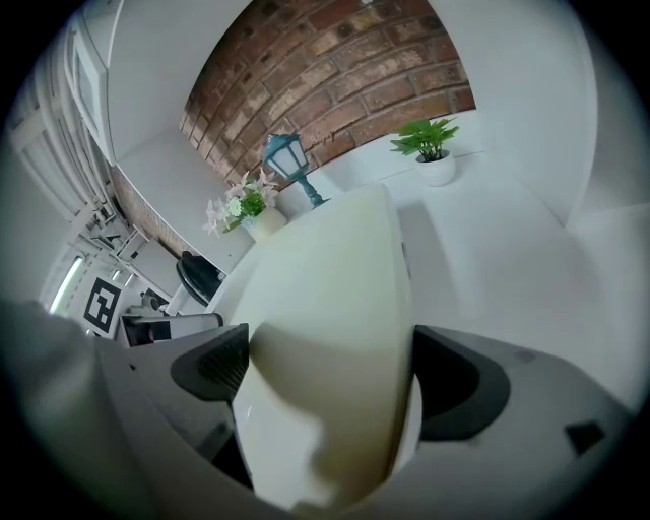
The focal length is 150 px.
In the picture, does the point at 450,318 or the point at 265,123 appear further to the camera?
the point at 265,123

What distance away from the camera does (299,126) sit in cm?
34.7

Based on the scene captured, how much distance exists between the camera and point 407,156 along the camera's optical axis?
261 millimetres

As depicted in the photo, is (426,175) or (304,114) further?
(304,114)

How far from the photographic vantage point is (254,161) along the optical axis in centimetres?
46.7

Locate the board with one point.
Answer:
(326,334)

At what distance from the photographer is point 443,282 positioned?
0.119m

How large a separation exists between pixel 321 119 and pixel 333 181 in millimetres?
176

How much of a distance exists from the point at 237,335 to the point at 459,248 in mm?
195

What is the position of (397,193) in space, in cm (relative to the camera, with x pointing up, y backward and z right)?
(11.4, -25.2, 13.0)

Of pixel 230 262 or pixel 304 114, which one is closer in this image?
pixel 304 114

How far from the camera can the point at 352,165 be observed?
317mm

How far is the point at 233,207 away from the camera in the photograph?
29.2 centimetres

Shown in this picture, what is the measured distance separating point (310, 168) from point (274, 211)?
6.96 inches

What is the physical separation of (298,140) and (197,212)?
408mm

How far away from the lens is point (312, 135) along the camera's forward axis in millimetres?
361

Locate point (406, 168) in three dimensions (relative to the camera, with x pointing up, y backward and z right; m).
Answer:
(0.187, -0.278, 0.172)

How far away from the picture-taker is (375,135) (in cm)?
31.8
